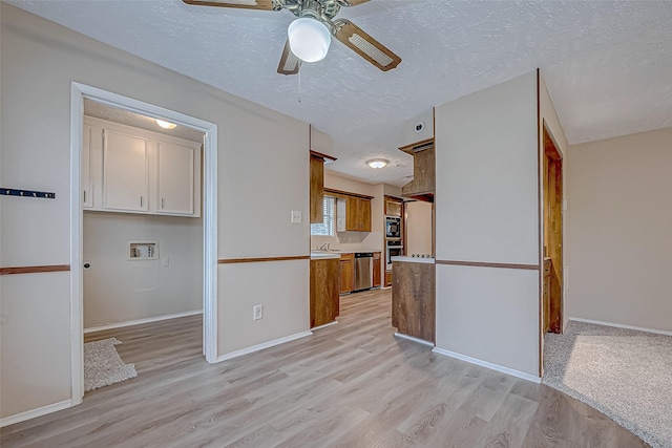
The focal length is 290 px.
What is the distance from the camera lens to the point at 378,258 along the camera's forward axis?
6785 millimetres

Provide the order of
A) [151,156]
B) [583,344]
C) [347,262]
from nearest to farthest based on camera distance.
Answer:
[583,344] < [151,156] < [347,262]

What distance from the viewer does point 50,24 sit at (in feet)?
6.20

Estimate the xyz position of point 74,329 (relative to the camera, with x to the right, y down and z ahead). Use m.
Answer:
(-1.75, 0.71, 1.93)

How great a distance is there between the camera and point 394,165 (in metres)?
5.29

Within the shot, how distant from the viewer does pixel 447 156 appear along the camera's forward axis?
115 inches

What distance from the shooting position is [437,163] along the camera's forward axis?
3.01m

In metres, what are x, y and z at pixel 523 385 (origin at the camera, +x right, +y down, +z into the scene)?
(1.45, 1.25, 2.23)

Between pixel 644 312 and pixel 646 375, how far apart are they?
1.74 meters

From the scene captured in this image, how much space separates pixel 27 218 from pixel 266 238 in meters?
1.75

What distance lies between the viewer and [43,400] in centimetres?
183

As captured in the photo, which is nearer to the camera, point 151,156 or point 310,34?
point 310,34

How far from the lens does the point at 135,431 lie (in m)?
1.69

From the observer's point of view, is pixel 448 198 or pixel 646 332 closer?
pixel 448 198

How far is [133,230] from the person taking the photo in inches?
152

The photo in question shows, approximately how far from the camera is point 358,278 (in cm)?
621

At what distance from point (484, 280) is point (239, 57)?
9.11ft

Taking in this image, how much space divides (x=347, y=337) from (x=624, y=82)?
3.60 metres

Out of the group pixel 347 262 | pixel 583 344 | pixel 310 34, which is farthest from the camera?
pixel 347 262

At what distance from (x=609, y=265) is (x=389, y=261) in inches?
156

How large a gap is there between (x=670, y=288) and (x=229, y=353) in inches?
199

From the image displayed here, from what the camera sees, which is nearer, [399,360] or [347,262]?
[399,360]

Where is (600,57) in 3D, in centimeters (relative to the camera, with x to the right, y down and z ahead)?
(201, -127, 219)
